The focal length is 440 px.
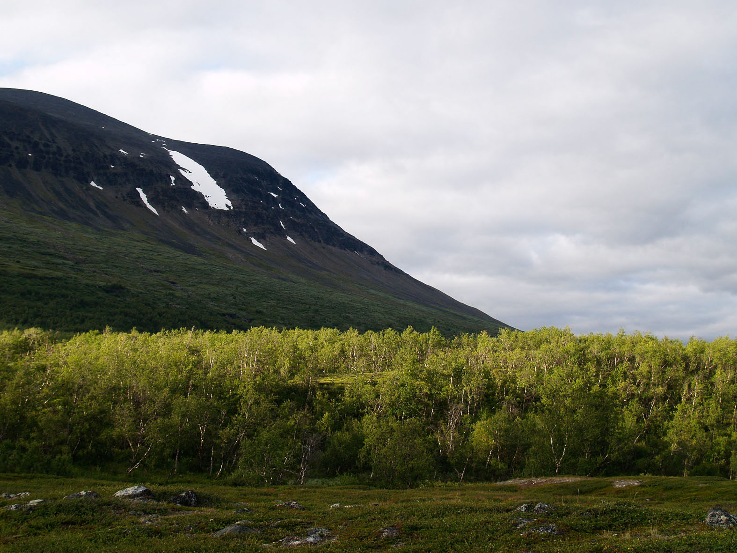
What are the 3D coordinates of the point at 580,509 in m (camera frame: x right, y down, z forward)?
(18.29, 20.06, 36.80)

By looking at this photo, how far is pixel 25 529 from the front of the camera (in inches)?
1289

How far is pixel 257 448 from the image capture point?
7553 cm

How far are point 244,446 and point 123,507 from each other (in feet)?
117

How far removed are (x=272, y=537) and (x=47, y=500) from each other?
22336mm

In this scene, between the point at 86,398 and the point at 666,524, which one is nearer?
the point at 666,524

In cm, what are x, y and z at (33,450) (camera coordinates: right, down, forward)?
(-5097, 2654, 6847)

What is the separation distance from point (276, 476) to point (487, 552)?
197 feet

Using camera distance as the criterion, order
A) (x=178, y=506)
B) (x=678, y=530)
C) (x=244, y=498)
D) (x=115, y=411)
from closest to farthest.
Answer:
1. (x=678, y=530)
2. (x=178, y=506)
3. (x=244, y=498)
4. (x=115, y=411)

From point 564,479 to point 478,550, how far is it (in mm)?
57234

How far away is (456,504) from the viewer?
44.1 metres

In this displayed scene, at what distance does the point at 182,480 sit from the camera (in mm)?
72660

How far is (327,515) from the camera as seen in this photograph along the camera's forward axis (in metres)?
41.7

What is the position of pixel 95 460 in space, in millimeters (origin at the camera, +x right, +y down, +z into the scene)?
(-46553, 31498, 76299)

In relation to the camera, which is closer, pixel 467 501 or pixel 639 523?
pixel 639 523

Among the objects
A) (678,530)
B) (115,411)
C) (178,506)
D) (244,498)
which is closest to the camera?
(678,530)

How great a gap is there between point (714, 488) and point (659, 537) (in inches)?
1976

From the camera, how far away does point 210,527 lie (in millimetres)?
35257

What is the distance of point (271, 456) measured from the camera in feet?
250

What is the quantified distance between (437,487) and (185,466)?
45237 mm

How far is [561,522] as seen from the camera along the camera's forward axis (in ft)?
109

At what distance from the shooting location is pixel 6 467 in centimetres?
6469

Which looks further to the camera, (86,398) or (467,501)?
(86,398)
